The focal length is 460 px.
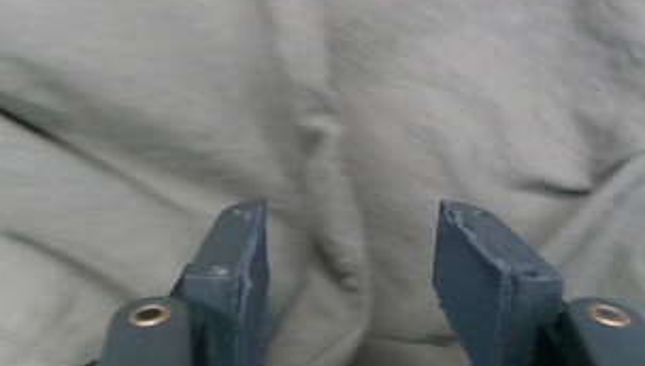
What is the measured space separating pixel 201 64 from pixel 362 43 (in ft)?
0.183

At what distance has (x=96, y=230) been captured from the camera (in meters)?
0.125

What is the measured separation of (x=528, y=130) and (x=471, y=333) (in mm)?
99

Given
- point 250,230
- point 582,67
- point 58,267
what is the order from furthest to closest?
point 582,67
point 58,267
point 250,230

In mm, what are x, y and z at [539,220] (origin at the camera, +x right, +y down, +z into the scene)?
(68, 12, 146)

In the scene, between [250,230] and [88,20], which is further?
[88,20]

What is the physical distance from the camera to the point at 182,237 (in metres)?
0.130

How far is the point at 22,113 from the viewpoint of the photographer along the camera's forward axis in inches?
5.59

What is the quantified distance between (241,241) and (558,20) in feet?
0.501

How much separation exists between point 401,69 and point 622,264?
0.092m

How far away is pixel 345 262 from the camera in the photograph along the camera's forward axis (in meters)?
0.132

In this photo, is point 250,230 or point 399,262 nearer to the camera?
point 250,230

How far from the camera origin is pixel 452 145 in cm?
15.1

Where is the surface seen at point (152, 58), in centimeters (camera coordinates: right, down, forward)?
(-5.5, -4.0, 15.0)

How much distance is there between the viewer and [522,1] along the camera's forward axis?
176 millimetres

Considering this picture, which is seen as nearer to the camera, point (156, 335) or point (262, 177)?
point (156, 335)

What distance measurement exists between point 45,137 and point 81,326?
62 mm

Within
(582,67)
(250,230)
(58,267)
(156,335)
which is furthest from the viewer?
(582,67)

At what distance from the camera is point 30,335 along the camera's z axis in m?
0.114

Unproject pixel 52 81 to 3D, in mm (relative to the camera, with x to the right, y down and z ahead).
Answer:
(-83, -31, 142)

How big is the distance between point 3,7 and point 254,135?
93 mm

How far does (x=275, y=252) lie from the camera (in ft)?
0.450

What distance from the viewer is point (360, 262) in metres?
0.132
